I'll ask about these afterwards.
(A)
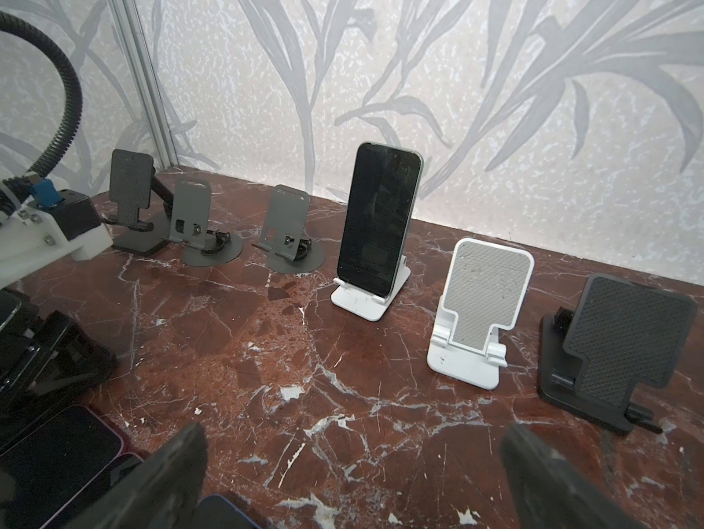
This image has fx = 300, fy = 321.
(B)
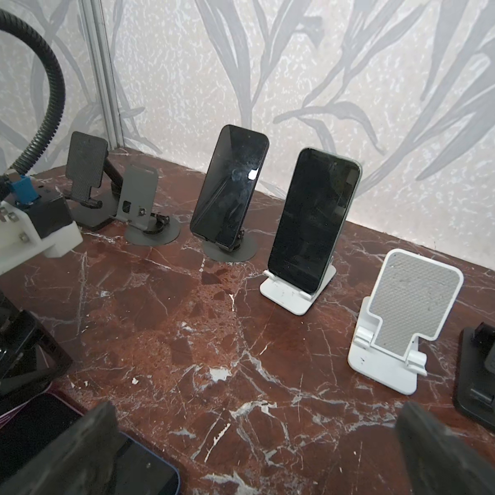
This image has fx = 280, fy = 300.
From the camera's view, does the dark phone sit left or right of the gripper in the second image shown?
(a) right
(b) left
a

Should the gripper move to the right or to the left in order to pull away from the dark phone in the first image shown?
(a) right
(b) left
a

